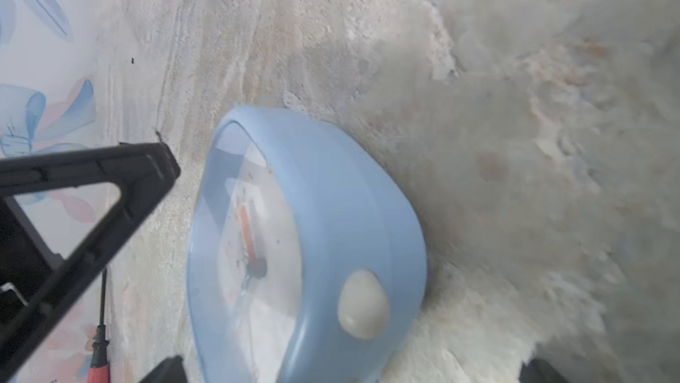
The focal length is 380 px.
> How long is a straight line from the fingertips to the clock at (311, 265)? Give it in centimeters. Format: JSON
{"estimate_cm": 3.3}
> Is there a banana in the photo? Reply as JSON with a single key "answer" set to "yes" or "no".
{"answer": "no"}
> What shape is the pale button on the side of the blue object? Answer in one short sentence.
It is oval.
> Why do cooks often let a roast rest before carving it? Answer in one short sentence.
Resting helps the meat keep more of its juices when it is cut.
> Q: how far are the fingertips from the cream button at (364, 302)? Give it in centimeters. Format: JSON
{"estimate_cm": 2.3}
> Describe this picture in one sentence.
A light blue clock with a white face sits on a rough grey surface, with black gripper parts at the edge and a floral pattern on the left.
